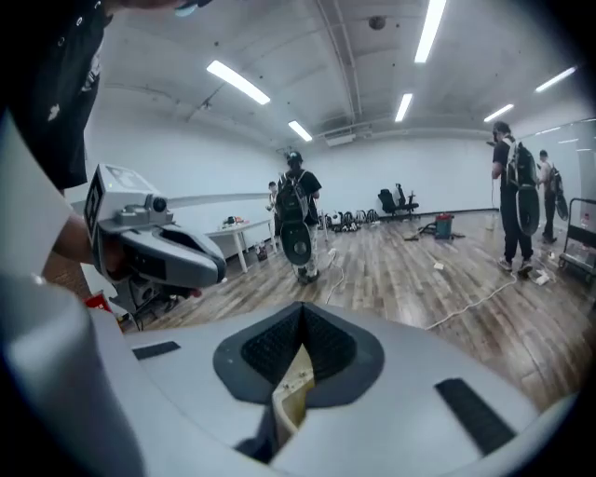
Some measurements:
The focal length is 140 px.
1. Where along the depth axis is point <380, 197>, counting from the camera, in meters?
Point <380, 197> sits about 4.262 meters away.
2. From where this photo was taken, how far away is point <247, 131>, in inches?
Somewhere near 127.2 inches.
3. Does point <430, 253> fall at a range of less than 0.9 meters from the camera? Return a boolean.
false
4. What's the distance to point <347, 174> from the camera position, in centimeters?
Approximately 467.2 centimeters.
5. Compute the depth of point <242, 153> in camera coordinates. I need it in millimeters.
Maybe 3341 millimeters.
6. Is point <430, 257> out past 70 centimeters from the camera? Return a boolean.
true
